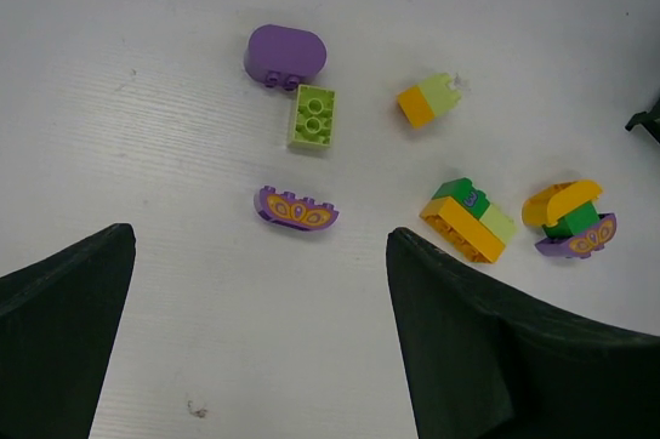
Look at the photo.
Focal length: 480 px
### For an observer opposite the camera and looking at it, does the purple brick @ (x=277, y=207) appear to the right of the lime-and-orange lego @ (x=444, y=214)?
yes

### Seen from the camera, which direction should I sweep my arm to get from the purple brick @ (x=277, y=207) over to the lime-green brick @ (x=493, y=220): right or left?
right

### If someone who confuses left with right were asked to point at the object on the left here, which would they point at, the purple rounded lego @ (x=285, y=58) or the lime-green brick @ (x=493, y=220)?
the lime-green brick

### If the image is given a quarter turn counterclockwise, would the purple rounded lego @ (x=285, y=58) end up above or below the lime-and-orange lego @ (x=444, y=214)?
below

